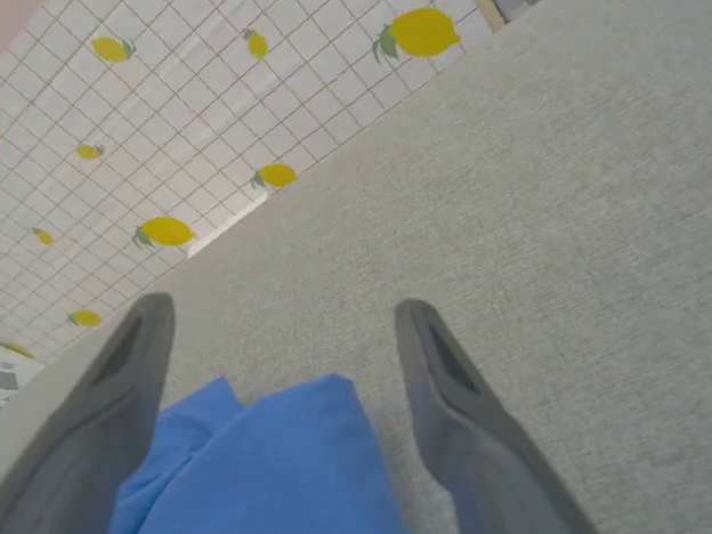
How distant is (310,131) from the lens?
35.68 inches

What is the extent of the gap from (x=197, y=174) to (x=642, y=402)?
0.86 meters

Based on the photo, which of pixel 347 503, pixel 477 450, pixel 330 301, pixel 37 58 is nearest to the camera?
pixel 477 450

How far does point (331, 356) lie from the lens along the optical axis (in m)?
0.28

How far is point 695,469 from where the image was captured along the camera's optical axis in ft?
0.54

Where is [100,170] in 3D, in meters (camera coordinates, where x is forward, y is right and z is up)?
(0.921, -0.444, 0.168)

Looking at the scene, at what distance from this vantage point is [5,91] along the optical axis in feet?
2.65

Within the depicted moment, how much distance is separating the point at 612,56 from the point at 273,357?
229mm

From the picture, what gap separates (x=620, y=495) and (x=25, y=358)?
137.3 cm

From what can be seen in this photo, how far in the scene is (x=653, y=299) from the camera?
20.3cm

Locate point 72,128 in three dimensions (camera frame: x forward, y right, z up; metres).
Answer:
(0.863, -0.468, 0.230)

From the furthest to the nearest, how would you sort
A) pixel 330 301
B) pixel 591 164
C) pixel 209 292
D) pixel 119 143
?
pixel 119 143 → pixel 209 292 → pixel 330 301 → pixel 591 164

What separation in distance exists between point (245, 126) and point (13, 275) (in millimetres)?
608

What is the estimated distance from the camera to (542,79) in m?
0.32

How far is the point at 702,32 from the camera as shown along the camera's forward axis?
0.879 ft

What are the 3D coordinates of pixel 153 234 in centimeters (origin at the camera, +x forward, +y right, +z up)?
(101.8, -38.4, 6.1)

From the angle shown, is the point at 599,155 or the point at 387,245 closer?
the point at 599,155

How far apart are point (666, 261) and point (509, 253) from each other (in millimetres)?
60

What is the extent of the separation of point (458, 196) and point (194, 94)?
668 millimetres

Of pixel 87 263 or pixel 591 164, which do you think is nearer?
pixel 591 164

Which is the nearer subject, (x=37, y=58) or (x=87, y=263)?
(x=37, y=58)

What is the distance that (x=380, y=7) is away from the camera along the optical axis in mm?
787

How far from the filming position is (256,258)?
0.39 metres
